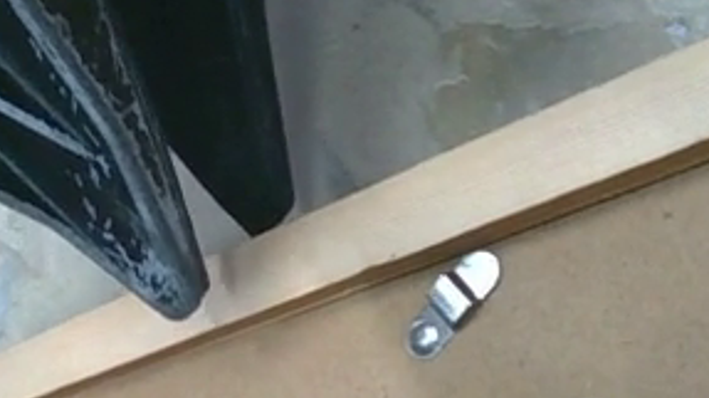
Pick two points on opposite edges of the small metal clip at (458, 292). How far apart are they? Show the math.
Real span ~ 2.3 cm
Edges: (410, 348), (492, 253)
Span in the image = sqrt((492 - 410)**2 + (348 - 253)**2) = 125 px
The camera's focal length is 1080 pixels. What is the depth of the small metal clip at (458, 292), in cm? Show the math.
Depth = focal length * real span / span in the image = 1080 * 2.3 / 125 = 19.9 cm
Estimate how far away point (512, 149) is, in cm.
17.1
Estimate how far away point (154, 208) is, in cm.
18.2
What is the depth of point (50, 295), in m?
0.279
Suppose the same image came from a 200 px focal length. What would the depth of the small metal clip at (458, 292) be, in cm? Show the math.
Depth = focal length * real span / span in the image = 200 * 2.3 / 125 = 3.7 cm
